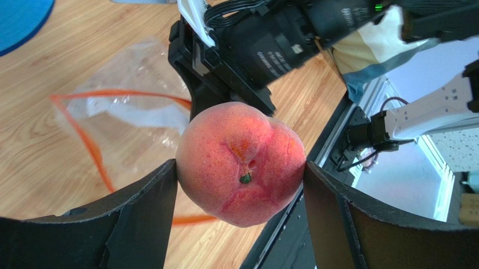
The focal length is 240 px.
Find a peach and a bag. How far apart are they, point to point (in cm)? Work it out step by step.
Peach: pixel (242, 162), depth: about 12.6 cm
Bag: pixel (126, 112), depth: about 37.3 cm
Offset in the image plane: about 18.6 cm
Depth offset = 37.3 - 12.6 = 24.7 cm
Total distance = sqrt(offset in the image plane^2 + depth offset^2) = sqrt(18.6^2 + 24.7^2) = 30.9 cm
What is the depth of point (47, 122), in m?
0.32
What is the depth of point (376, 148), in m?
0.56
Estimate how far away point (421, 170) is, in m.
0.81
